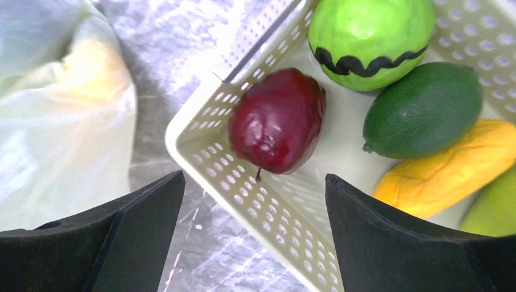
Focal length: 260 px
Prompt: If the dark green fruit near column 423, row 114 is nudged a bit to the left in the camera view, does the horizontal gap between it and the maroon fruit near column 274, row 124 shrink?
Response: yes

Prompt: If the maroon fruit near column 274, row 124 drifted to the right in the image, would it gain clearance from the dark green fruit near column 423, row 114?
Response: no

Prompt: To tow the plastic bag near column 69, row 94 toward the nearer side edge of the picture, do you pull it right?
Response: no

Prompt: Suppose you trimmed away the right half of the picture. Would most of the yellow oblong fake fruit near column 429, row 182 remain?
Response: no

Prompt: If a pan meant to centre the plastic bag near column 69, row 94 went the right way but far too far, which edge of the view would the plastic bag near column 69, row 94 drift toward, right or left?
Response: right

